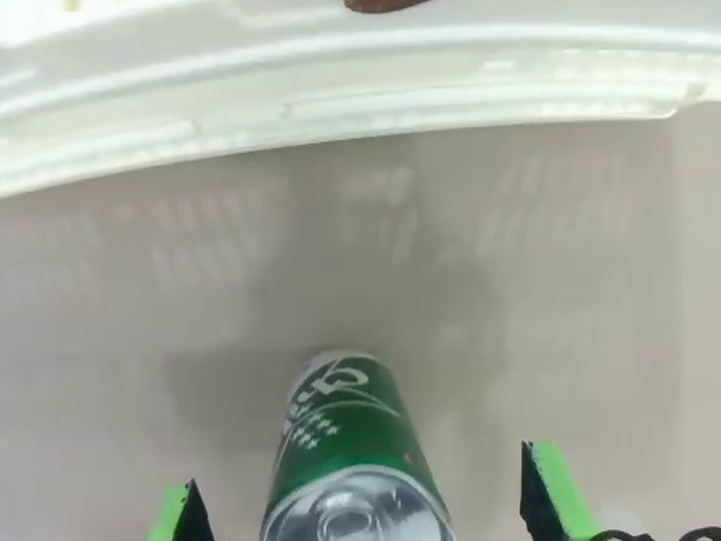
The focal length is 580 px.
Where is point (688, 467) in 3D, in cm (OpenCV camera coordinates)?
(18.8, 11.0, 28.4)

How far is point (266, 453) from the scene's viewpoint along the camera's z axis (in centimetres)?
27.8

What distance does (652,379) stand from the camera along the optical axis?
0.278 metres

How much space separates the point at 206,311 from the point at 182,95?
0.149m

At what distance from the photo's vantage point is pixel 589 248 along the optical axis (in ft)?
0.885

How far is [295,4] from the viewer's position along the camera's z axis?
0.079 meters

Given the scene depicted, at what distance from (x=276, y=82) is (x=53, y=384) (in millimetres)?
219

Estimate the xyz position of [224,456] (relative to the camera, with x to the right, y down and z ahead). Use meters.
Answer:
(-0.068, 0.093, 0.279)

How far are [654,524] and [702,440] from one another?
56 mm

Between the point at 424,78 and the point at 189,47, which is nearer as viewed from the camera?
the point at 189,47

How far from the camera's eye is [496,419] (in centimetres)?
27.8

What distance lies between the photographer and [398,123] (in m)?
0.233

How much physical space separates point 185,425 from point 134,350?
0.150 ft

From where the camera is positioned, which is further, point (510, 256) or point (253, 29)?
point (510, 256)

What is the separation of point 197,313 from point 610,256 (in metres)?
0.203

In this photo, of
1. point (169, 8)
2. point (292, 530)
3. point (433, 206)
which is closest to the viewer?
point (169, 8)

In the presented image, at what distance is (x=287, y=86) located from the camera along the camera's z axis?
14.4 cm

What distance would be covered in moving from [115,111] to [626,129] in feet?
0.762

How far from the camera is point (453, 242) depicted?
0.268m

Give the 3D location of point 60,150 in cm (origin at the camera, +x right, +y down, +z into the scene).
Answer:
(-9.7, -4.0, 17.0)

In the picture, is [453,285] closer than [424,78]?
No

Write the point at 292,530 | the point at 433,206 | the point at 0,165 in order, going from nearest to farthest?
1. the point at 292,530
2. the point at 0,165
3. the point at 433,206

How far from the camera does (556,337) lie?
10.80 inches
